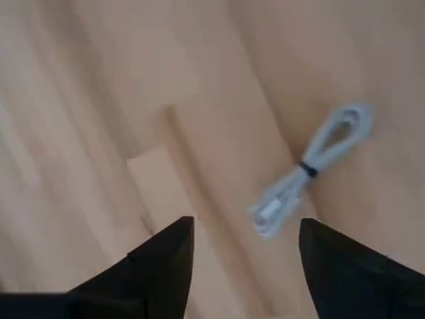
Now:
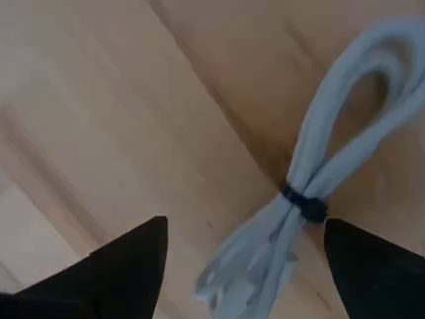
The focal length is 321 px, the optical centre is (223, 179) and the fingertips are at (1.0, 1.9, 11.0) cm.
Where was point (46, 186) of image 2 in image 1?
[180, 147]
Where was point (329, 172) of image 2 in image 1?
[323, 158]
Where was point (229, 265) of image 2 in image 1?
[268, 194]
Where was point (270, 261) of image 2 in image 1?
[288, 195]
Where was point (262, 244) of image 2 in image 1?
[285, 189]
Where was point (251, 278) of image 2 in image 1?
[278, 201]
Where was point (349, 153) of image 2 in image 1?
[332, 152]
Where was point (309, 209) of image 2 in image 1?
[311, 174]
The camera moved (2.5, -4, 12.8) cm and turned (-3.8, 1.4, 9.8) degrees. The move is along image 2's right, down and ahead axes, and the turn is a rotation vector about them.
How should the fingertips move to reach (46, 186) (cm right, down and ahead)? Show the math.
Same point in image 1: (180, 147)
Lens distortion: small
With the camera's turn undone = (180, 147) rotated by (3.8, -1.4, -9.8) degrees = (165, 134)
Shift in x = 165 − 46 = 119 px
Pixels from centre = 165 − 223 = -58 px
Depth = (focal length × move right − pixels from centre × move ahead) / shift = (321 × 2.5 − (-58) × 12.8) / 119 = (802.5 − (-742.4)) / 119 = 1544.9 / 119 = 13.0 cm
Right of the camera = (x − centre x) × depth / focal length = (46 − 223) × 13.0 / 321 = -7.2 cm
Down from the camera = (y − centre y) × depth / focal length = (186 − 179) × 13.0 / 321 = 0.3 cm
Offset = (right, down, depth) − fingertips = (-7.2, 0.3, 13.0) − (1.0, 1.9, 11.0) = (-8.2, -1.6, 2.0) cm
Between the fingers? no
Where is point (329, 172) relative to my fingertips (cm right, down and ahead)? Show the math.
Same point in image 1: (323, 158)
Lens distortion: small
With the camera's turn undone = (323, 158) rotated by (3.8, -1.4, -9.8) degrees = (308, 121)
Shift in y = 121 − 172 = -51 px
Pixels from centre = 121 − 179 = -58 px
Depth = (focal length × move down − pixels from centre × move ahead) / shift = (321 × (-4) − (-58) × 12.8) / (-51) = (-1284 − (-742.4)) / (-51) = -541.6 / (-51) = 10.6 cm
Right of the camera = (x − centre x) × depth / focal length = (329 − 223) × 10.6 / 321 = 3.5 cm
Down from the camera = (y − centre y) × depth / focal length = (172 − 179) × 10.6 / 321 = -0.2 cm
Offset = (right, down, depth) − fingertips = (3.5, -0.2, 10.6) − (1.0, 1.9, 11.0) = (2.5, -2.1, -0.4) cm
Between the fingers? no
